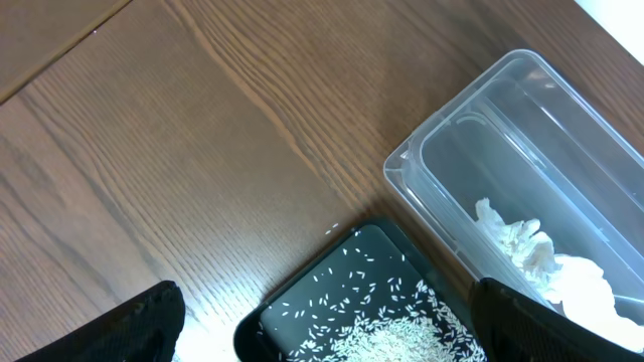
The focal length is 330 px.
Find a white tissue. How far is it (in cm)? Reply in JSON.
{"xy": [567, 277], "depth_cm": 29.7}
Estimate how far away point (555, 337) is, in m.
0.063
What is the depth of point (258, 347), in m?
0.327
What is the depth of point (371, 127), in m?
0.360
